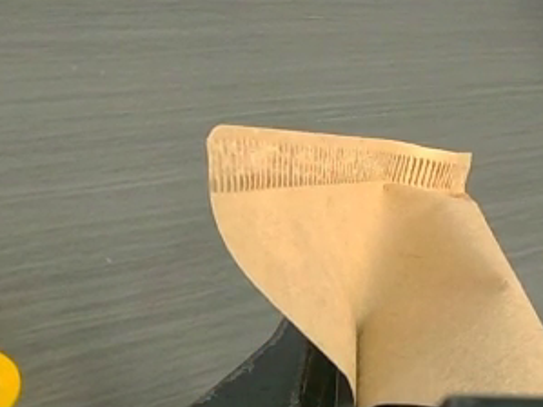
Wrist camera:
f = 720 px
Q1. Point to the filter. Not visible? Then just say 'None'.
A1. (375, 260)

